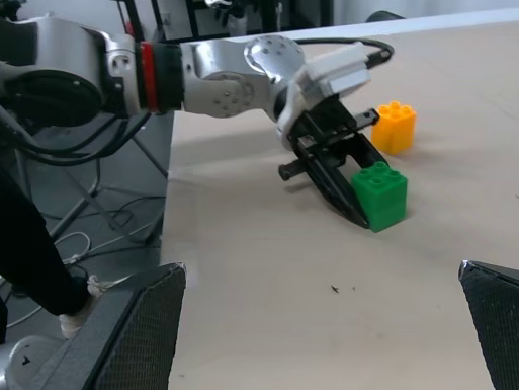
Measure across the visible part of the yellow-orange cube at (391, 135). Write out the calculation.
Actual size ~ 5.3 cm
Endpoints: (389, 155), (397, 101)
Size in pixels = sqrt((397 - 389)**2 + (155 - 101)**2) = 55 px
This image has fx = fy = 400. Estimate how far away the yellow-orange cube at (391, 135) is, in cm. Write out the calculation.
Distance = focal length * actual size / size in pixels = 400 * 5.3 / 55 = 38.5 cm
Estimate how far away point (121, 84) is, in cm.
32.4
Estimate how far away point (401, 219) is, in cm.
31.3
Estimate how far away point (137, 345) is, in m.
0.070
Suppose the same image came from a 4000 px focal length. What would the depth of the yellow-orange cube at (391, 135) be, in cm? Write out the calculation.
Distance = focal length * actual size / size in pixels = 4000 * 5.3 / 55 = 385.5 cm
